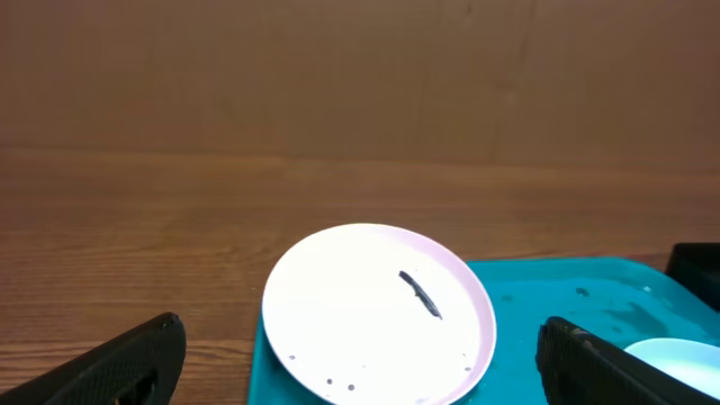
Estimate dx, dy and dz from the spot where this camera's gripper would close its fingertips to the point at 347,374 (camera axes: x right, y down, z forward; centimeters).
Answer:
(-0.9, 8.8, 16.4)

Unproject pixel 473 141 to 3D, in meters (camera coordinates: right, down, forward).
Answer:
(0.193, -0.108, 0.633)

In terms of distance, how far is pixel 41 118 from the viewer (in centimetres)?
54.1

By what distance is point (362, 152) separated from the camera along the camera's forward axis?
62.1 centimetres

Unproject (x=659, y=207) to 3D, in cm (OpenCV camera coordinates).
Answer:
(44.8, 0.6, 54.2)

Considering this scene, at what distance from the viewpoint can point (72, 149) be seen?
22.20 inches

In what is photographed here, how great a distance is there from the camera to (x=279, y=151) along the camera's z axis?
0.605 m

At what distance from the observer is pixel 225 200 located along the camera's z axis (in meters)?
0.468

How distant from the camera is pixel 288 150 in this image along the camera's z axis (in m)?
0.605

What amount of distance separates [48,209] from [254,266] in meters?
0.270

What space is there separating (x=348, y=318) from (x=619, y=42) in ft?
2.008

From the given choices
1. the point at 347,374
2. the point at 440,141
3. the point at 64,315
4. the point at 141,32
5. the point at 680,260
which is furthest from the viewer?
the point at 440,141

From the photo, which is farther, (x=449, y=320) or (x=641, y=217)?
(x=641, y=217)

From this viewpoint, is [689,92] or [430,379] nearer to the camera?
[430,379]

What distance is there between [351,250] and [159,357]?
274mm

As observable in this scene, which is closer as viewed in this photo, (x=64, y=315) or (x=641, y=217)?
(x=64, y=315)

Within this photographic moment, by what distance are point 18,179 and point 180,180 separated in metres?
0.200

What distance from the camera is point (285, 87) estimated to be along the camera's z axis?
55.5 centimetres

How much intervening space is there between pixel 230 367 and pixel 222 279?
3.87 inches

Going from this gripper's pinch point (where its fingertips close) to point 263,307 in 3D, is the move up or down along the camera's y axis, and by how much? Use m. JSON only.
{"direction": "down", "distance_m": 0.044}

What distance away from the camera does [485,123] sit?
2.029ft

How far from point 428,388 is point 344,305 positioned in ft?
0.310

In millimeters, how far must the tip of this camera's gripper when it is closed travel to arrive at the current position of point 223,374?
211

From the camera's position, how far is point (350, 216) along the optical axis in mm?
456

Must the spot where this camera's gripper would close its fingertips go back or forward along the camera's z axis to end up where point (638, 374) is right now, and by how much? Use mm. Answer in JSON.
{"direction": "back", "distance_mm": 31}

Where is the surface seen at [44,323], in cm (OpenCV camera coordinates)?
(-25.0, 9.5, 28.5)

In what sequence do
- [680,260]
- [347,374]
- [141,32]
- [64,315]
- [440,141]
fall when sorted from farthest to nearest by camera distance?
[440,141] > [141,32] > [680,260] > [64,315] > [347,374]
